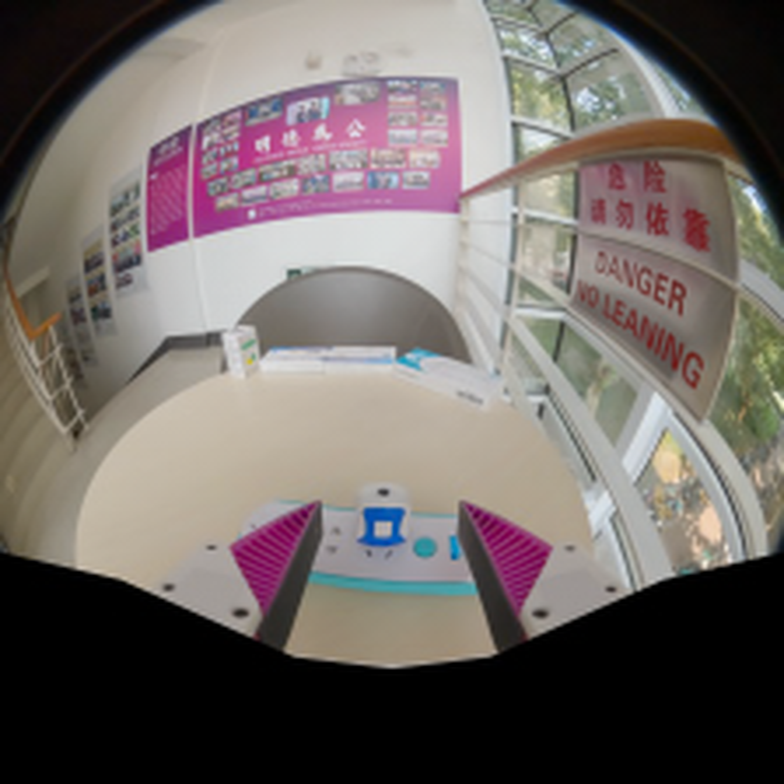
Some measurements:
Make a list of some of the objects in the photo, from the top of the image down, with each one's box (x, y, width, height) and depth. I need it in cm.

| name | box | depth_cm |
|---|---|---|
| gray chair | [238, 266, 231, 98] | 106.7 |
| white box | [224, 326, 35, 52] | 44.8 |
| white box | [259, 346, 67, 25] | 48.2 |
| white box | [322, 346, 74, 28] | 48.1 |
| white box | [396, 350, 108, 60] | 44.1 |
| blue and white device | [357, 483, 53, 67] | 17.2 |
| white and teal tray | [242, 500, 234, 95] | 18.5 |

